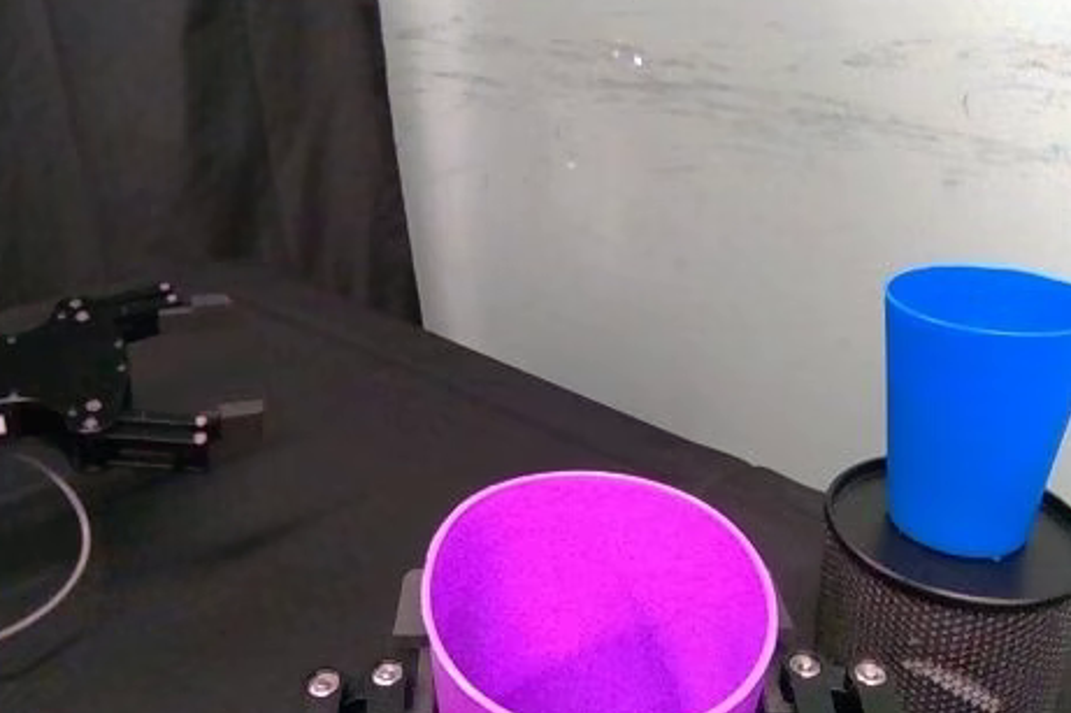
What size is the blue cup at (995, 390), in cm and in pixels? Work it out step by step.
Actual span: about 9.5 cm
Endpoints: (995, 268), (995, 556)
Apparent span = 556 - 268 = 288 px
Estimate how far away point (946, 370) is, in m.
0.268
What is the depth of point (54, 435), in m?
0.375
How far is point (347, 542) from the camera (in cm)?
46.2
